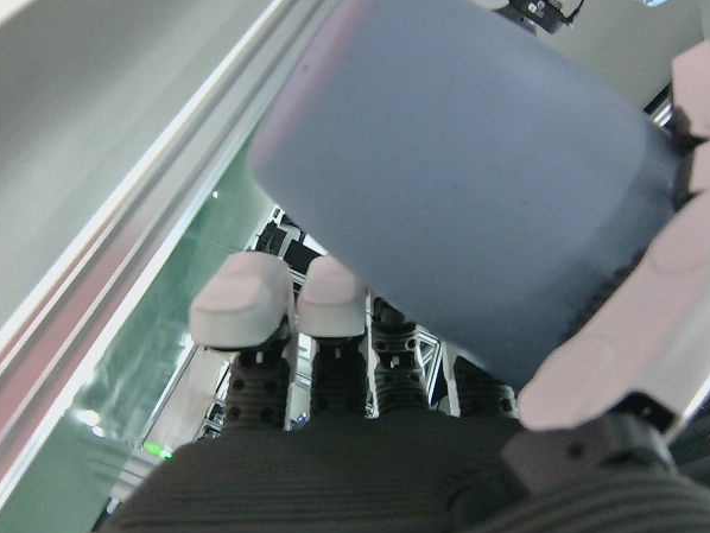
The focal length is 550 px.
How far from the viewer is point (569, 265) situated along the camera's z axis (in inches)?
3.96

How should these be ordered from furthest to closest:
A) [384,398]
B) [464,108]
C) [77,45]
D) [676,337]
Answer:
[77,45] > [384,398] > [464,108] > [676,337]

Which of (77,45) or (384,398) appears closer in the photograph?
(384,398)

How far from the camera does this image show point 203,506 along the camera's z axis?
0.09m

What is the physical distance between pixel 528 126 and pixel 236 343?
3.31 inches

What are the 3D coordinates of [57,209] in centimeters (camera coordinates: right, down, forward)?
(-30.1, -5.8, 55.7)

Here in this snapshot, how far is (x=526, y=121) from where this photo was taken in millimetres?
97

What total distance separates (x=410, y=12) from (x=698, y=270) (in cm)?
6.4

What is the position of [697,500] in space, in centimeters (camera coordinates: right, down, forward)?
(4.3, 2.9, 6.8)

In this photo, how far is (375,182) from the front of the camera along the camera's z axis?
10.2 cm

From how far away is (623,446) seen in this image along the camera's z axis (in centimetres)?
7.2

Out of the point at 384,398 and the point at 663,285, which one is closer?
the point at 663,285

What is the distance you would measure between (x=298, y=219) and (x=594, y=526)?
0.07 m

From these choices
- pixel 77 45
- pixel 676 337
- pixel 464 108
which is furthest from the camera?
pixel 77 45

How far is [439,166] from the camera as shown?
9.9 centimetres

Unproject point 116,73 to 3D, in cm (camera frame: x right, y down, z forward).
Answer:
(-24.7, -20.1, 57.2)

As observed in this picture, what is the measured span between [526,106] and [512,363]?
0.05 m

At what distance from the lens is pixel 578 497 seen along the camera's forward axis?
0.227ft

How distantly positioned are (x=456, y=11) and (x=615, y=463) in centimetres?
7.9

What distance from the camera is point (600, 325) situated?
0.08 meters

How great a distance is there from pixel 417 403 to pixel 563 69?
0.11 m

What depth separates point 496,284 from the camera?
104mm

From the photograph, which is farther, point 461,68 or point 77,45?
point 77,45
